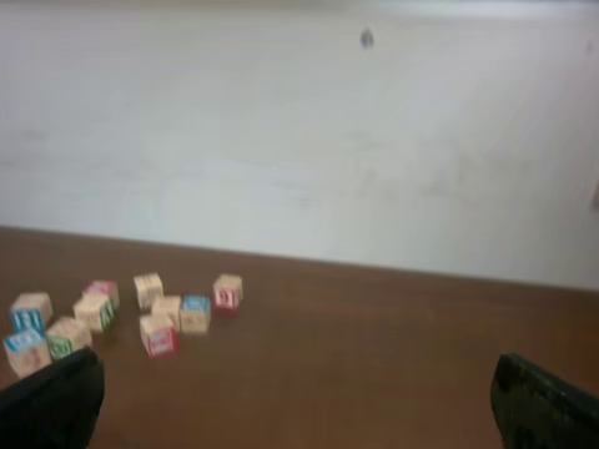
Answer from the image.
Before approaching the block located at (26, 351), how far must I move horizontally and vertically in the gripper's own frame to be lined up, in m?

0.266 left / 0.206 down

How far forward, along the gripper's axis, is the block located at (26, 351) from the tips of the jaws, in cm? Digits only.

23.2

